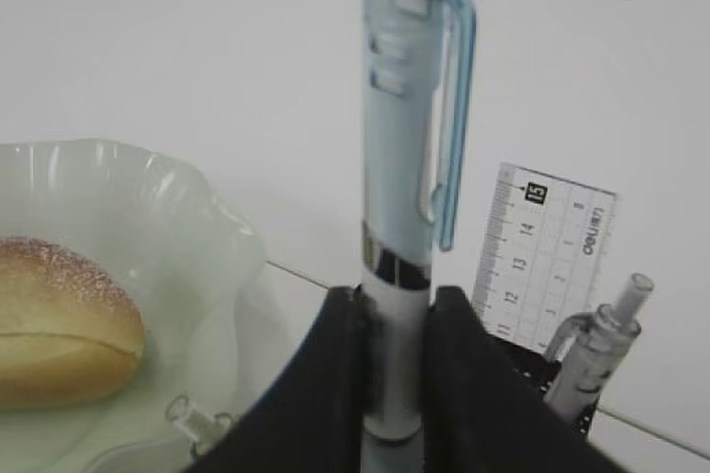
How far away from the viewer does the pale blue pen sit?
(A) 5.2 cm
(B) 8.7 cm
B
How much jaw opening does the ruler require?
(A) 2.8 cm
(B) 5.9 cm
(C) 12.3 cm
A
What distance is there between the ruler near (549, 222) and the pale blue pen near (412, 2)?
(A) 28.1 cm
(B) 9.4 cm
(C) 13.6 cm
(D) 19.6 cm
B
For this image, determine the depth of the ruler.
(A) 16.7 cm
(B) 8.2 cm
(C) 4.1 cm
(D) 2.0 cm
A
